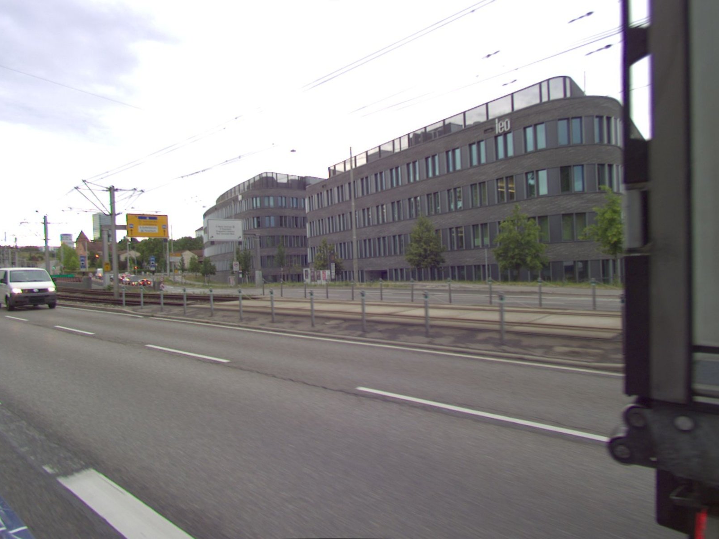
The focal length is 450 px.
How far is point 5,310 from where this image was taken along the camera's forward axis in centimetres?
2007

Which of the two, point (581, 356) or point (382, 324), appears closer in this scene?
point (581, 356)

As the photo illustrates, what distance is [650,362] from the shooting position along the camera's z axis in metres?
6.96

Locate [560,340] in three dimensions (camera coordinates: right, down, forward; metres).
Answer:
(3.76, 1.30, 8.64)

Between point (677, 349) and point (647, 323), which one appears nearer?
point (677, 349)

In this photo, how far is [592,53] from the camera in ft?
3.43

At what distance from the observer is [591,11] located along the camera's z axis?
3.48 feet

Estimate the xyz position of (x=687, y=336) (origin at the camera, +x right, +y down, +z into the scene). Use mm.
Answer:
(6801, 1365, 9698)

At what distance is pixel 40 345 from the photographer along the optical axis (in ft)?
33.2

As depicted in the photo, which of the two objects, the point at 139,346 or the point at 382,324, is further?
the point at 382,324

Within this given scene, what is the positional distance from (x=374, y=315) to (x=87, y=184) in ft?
78.7

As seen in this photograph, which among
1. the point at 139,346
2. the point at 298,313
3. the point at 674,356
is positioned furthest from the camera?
the point at 298,313

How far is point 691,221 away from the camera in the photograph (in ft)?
113

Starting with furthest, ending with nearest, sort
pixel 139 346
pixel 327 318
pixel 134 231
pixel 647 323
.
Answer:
pixel 134 231 → pixel 327 318 → pixel 647 323 → pixel 139 346

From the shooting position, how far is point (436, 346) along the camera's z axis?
9.04 meters

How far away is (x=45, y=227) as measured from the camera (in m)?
46.2

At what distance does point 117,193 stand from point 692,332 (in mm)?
32007

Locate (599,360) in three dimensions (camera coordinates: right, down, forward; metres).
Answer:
(3.82, 1.41, 7.37)

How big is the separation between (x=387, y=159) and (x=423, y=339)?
843 cm

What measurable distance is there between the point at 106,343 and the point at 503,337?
29.1 ft

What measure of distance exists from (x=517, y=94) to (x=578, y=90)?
0.13 meters

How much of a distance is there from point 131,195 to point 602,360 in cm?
3232

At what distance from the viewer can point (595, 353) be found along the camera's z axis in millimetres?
7660
